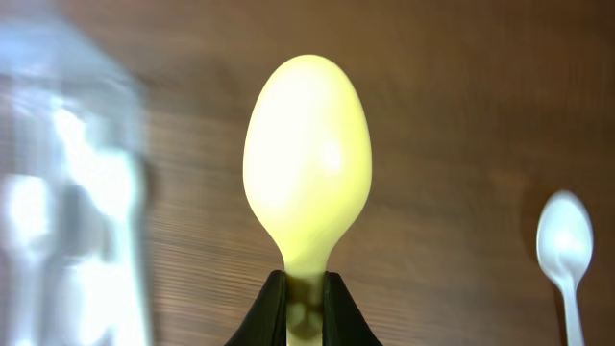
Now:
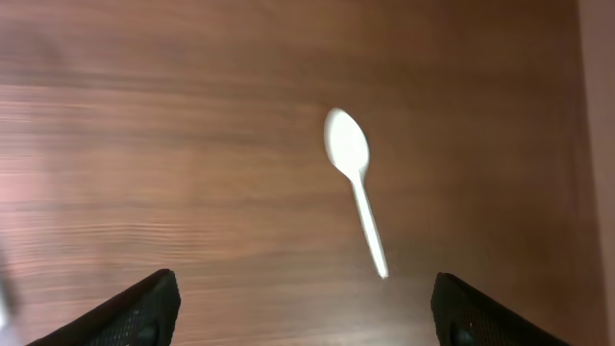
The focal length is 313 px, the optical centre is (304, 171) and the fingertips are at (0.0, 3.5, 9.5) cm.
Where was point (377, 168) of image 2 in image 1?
[596, 279]
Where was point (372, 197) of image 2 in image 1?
[584, 316]
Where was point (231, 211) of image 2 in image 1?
[393, 293]
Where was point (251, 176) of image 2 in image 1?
[425, 255]
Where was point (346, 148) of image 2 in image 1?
[563, 248]
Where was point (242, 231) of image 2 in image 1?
[403, 320]
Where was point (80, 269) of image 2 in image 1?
[217, 319]
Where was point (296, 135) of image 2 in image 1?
[491, 214]
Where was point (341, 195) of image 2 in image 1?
[543, 304]
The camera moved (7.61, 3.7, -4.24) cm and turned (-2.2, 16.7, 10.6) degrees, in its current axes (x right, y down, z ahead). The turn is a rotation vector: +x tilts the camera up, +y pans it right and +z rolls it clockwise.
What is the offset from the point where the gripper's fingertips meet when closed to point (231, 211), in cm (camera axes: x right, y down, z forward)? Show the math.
Match in image 1: (393, 293)
Lens distortion: small
With the camera's turn undone = (393, 293) rotated by (2.2, -16.7, -10.6) degrees = (318, 265)
Disparity in x = 318 - 231 = 87 px
Pixels from centre = 318 - 304 = 14 px
Depth = (focal length × move right - pixels from centre × move ahead) / disparity = (313 × 7.61 - 14 × (-4.24)) / 87 = (2381.93 - (-59.36)) / 87 = 2441.29 / 87 = 28.1 cm
Right of the camera = (x - centre x) × depth / focal length = (231 - 304) × 28.1 / 313 = -6.6 cm
Down from the camera = (y - centre y) × depth / focal length = (211 - 171) × 28.1 / 313 = 3.6 cm
Offset = (right, down, depth) - fingertips = (-6.6, 3.6, 28.1) - (0.0, 3.5, 9.5) = (-6.6, 0.1, 18.6) cm
Would closing now pinch that exact spot? no
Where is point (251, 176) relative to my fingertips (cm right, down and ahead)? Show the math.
Match in image 1: (425, 255)
Lens distortion: small
With the camera's turn undone = (425, 255) rotated by (2.2, -16.7, -10.6) degrees = (339, 223)
Disparity in x = 339 - 251 = 88 px
Pixels from centre = 339 - 304 = 35 px
Depth = (focal length × move right - pixels from centre × move ahead) / disparity = (313 × 7.61 - 35 × (-4.24)) / 88 = (2381.93 - (-148.4)) / 88 = 2530.33 / 88 = 28.8 cm
Right of the camera = (x - centre x) × depth / focal length = (251 - 304) × 28.8 / 313 = -4.9 cm
Down from the camera = (y - centre y) × depth / focal length = (176 - 171) × 28.8 / 313 = 0.5 cm
Offset = (right, down, depth) - fingertips = (-4.9, 0.5, 28.8) - (0.0, 3.5, 9.5) = (-4.9, -3.0, 19.3) cm
Would closing now pinch that exact spot? no
